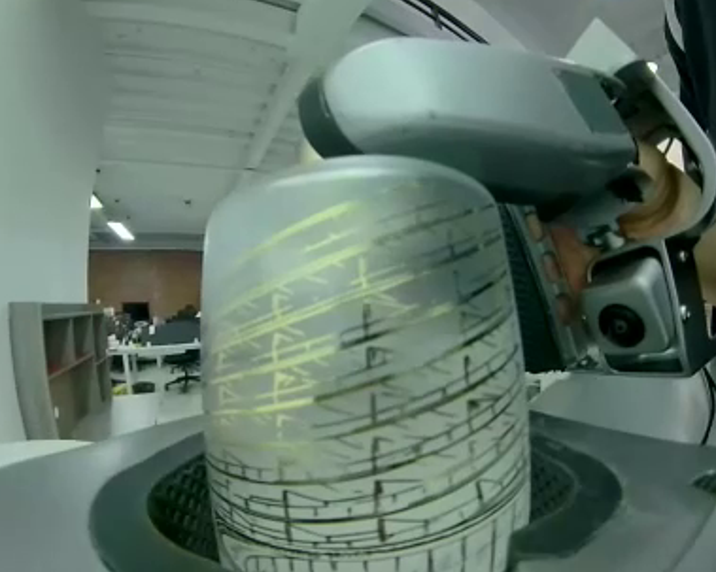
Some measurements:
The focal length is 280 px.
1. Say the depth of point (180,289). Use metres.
Roughly 5.01 m
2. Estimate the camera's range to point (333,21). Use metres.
Roughly 1.17 m
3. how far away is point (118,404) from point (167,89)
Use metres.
Roughly 2.37 m
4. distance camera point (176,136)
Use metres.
Roughly 2.43 m
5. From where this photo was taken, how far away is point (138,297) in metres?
Roughly 4.64 m
